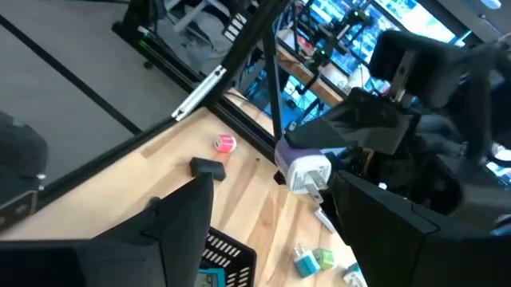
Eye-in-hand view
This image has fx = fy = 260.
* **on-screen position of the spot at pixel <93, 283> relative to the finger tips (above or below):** Below
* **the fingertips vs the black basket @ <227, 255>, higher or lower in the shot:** Higher
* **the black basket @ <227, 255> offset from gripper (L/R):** Left by 4.6 cm
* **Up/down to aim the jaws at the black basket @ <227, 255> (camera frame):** Down
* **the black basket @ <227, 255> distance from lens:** 34.3 cm
